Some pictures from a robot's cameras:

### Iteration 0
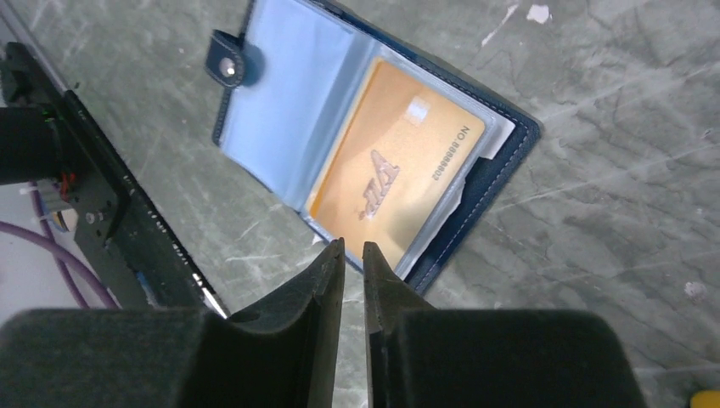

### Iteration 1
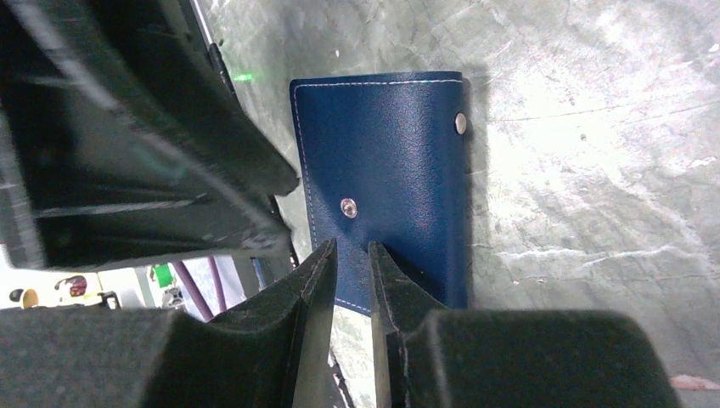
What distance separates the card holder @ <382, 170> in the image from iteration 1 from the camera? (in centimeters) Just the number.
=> 13
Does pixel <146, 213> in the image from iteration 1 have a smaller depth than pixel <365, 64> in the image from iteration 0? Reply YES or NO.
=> YES
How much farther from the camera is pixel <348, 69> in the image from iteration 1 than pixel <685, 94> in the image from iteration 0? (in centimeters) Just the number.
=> 5
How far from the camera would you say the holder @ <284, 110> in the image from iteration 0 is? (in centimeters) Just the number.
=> 19
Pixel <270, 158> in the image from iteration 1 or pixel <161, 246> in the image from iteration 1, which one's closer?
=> pixel <161, 246> in the image from iteration 1
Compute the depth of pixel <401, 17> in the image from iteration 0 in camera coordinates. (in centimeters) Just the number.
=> 16
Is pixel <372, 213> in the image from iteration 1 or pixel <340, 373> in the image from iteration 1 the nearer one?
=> pixel <372, 213> in the image from iteration 1
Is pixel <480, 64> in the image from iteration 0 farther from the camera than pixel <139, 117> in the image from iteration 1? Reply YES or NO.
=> YES
